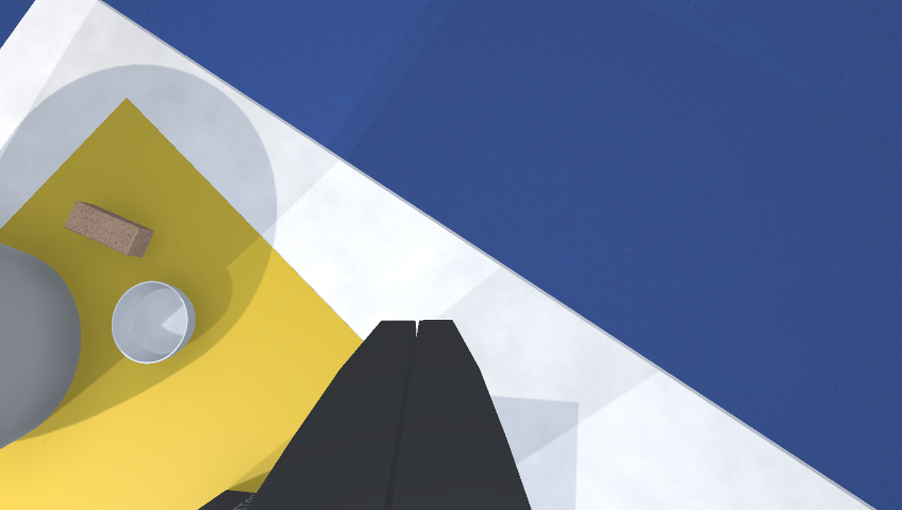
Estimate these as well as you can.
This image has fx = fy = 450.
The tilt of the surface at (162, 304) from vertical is 90°.
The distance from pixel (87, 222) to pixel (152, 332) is 3 inches.
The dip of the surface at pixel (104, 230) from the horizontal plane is 0°.
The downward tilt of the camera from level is 82°.
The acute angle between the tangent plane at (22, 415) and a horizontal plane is 77°.
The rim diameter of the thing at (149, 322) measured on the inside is 2 inches.
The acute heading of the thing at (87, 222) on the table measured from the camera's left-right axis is 22°.
